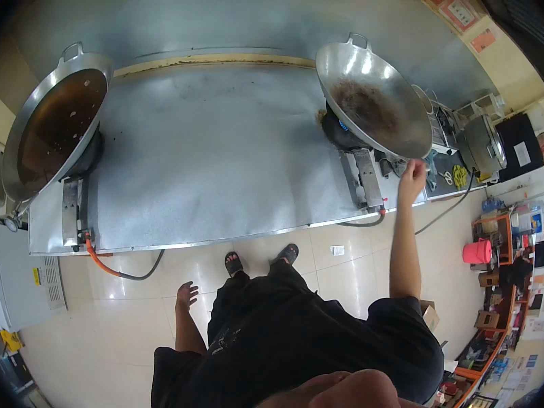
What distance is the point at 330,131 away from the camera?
86.1 centimetres

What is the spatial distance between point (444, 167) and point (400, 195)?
3.579ft

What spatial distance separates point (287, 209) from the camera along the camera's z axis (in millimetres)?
737

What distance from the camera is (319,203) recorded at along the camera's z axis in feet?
2.52

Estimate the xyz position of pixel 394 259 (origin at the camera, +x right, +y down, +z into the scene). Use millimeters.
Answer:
(296, 135, 433)

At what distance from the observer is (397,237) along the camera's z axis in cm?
43.8

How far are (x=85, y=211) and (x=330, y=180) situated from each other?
3.175 ft

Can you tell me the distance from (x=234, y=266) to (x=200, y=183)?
83.5 cm

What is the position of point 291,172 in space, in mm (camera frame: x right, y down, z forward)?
(74, -118, 784)

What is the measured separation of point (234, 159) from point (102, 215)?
0.54m

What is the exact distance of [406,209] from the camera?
0.42 m

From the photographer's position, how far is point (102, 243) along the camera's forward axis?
0.55 meters

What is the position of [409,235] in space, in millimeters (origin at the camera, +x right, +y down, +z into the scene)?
(325, 75, 418)

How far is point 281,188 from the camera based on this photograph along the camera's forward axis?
75.5cm

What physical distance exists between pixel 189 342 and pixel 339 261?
4.866 feet

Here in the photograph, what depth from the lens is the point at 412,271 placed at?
0.40 m

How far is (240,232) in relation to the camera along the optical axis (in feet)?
2.23

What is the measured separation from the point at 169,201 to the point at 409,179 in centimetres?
71.3
